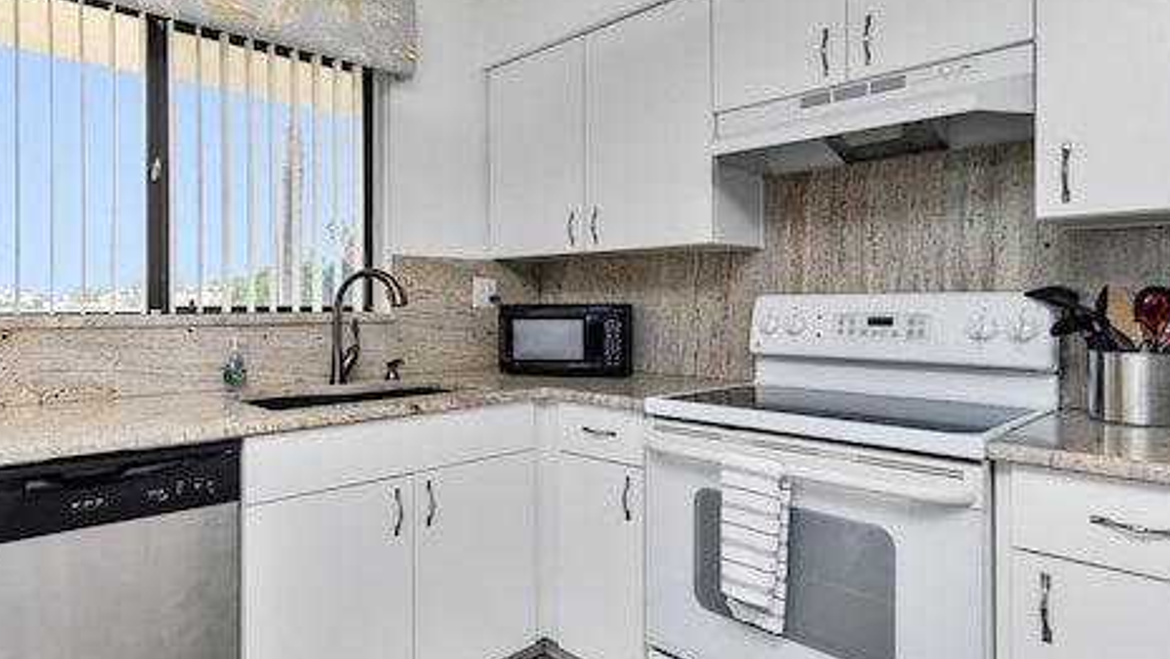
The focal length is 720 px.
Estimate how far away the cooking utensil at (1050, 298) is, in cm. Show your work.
Edges: (1025, 294), (1081, 298)
True span ≈ 13.3 cm
Span in the image = √((1081 - 1025)² + (298 - 294)²) = 56 px
Depth = focal length · true span / span in the image = 720 · 13.3 / 56 = 171.0 cm
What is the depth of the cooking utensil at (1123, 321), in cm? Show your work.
Edges: (1114, 284), (1131, 349)
True span ≈ 15.2 cm
Span in the image = √((1131 - 1114)² + (349 - 284)²) = 67 px
Depth = focal length · true span / span in the image = 720 · 15.2 / 67 = 163.3 cm
